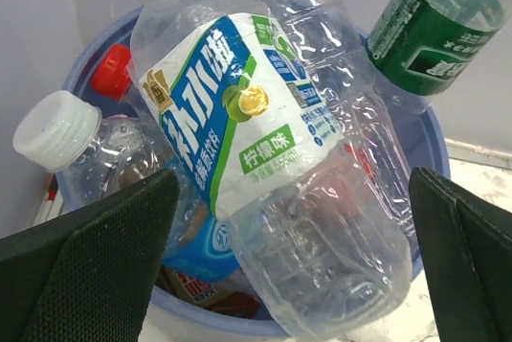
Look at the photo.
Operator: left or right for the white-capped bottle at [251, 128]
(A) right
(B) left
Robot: B
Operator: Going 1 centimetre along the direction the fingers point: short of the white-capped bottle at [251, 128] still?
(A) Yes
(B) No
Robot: A
